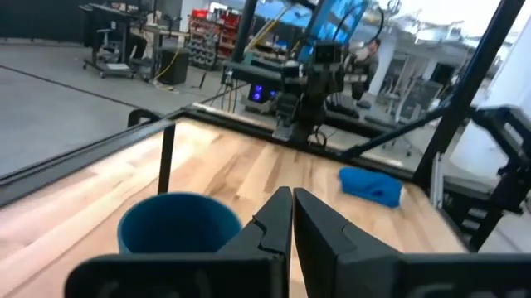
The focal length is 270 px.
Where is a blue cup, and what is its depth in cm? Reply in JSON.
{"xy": [178, 222], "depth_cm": 22.1}
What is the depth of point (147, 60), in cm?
416.0
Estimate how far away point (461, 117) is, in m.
0.69
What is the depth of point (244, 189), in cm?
50.4
